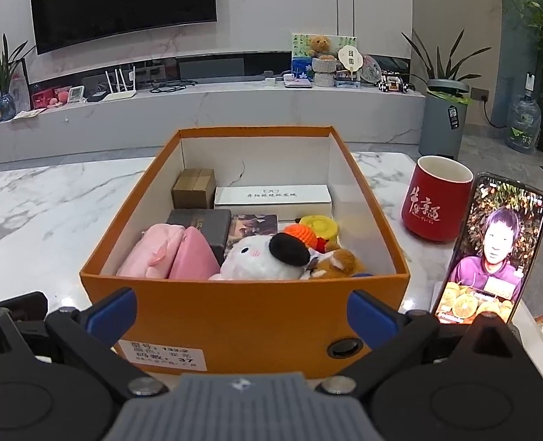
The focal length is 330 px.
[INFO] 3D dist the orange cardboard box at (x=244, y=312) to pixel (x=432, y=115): 66.2 inches
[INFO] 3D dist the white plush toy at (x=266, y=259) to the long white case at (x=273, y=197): 6.0 inches
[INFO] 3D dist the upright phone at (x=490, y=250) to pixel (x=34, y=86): 96.4 inches
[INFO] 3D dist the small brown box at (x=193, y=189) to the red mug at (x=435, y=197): 12.1 inches
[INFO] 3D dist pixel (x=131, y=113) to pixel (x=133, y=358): 66.0 inches
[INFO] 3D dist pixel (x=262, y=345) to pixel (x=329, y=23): 74.7 inches
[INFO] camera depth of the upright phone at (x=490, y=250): 9.2 inches
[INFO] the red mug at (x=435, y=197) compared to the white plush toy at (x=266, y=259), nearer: The white plush toy
